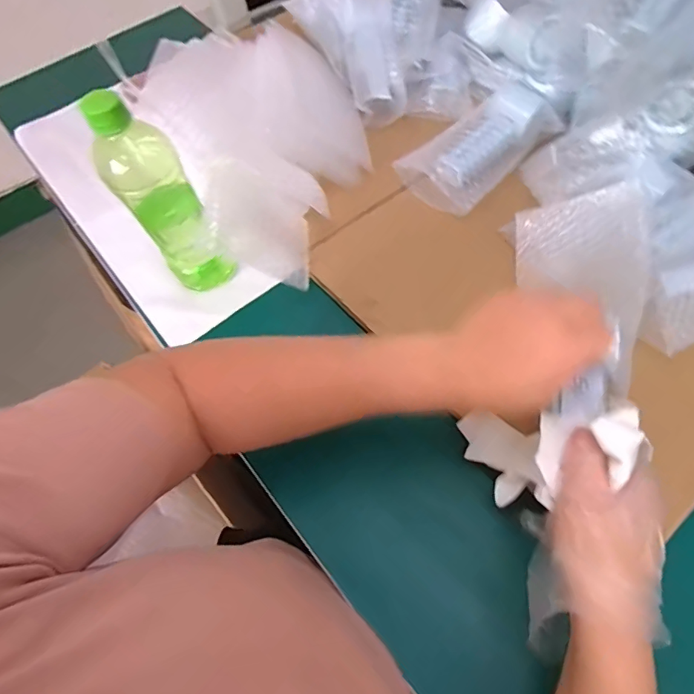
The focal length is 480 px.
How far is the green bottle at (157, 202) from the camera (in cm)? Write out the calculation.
Edge pixels: (84, 95), (227, 282)
Real size ≈ 21.9 cm
Apparent size = √((227 − 84)² + (282 − 95)²) = 235 px
Depth = focal length × real size ÷ apparent size = 480 × 21.9 ÷ 235 = 44.7 cm
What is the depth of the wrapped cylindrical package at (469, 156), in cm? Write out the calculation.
Edge pixels: (416, 197), (549, 102)
Real size ≈ 19.9 cm
Apparent size = √((549 − 416)² + (197 − 102)²) = 163 px
Depth = focal length × real size ÷ apparent size = 480 × 19.9 ÷ 163 = 58.6 cm
